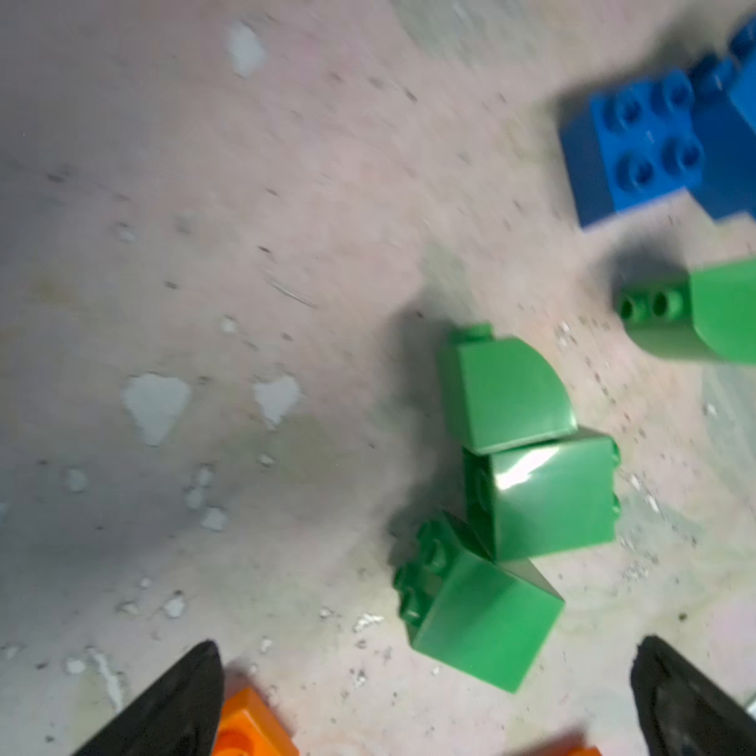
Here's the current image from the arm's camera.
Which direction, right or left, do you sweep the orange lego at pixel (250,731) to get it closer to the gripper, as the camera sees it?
Right
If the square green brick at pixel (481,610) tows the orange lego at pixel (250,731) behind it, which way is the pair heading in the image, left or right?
Right
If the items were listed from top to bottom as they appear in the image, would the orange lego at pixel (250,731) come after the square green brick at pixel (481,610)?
Yes
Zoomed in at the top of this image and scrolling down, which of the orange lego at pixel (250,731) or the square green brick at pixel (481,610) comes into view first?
The square green brick
